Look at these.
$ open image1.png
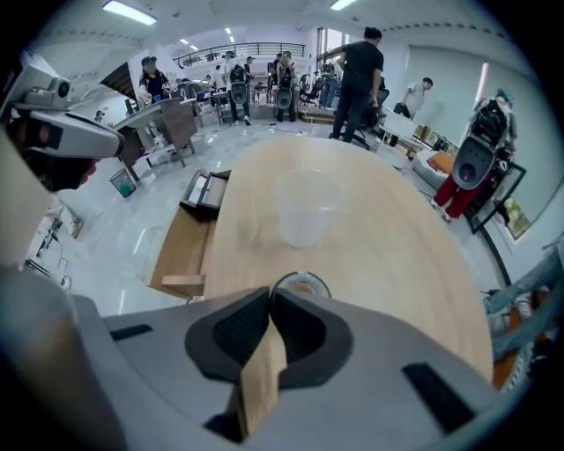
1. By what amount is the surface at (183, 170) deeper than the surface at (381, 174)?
Estimated 96 centimetres.
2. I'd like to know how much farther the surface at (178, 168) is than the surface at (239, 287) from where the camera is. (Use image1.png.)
That's about 115 centimetres.
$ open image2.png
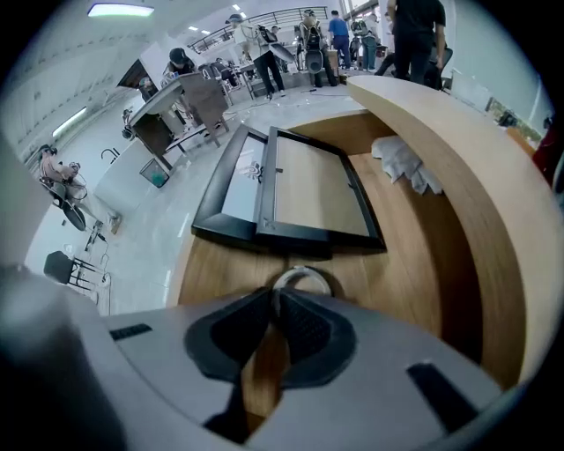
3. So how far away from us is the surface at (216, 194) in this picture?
Roughly 9 centimetres from the viewpoint.
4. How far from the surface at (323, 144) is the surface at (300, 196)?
They're about 11 centimetres apart.
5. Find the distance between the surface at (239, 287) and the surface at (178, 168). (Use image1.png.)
174 centimetres or so.
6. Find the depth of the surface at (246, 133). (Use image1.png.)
Its depth is about 197 centimetres.
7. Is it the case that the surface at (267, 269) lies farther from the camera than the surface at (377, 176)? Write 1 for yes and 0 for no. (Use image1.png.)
0
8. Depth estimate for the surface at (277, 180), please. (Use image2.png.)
Estimated at 11 centimetres.
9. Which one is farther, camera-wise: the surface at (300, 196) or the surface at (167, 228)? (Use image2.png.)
That's the surface at (167, 228).
